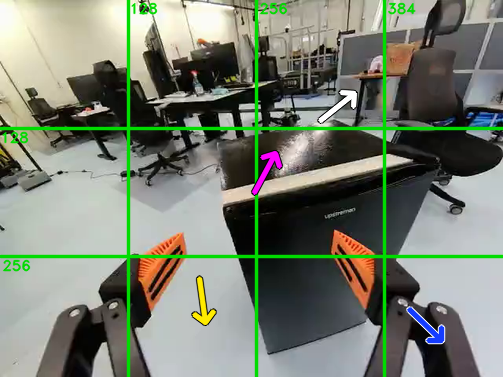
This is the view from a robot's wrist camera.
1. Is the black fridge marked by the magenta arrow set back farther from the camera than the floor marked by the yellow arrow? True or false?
False.
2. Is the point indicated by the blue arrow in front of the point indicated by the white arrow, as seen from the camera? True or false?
True.
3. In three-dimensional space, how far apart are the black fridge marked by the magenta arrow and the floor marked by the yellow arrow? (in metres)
0.916
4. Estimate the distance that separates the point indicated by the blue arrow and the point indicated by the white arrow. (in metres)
3.896
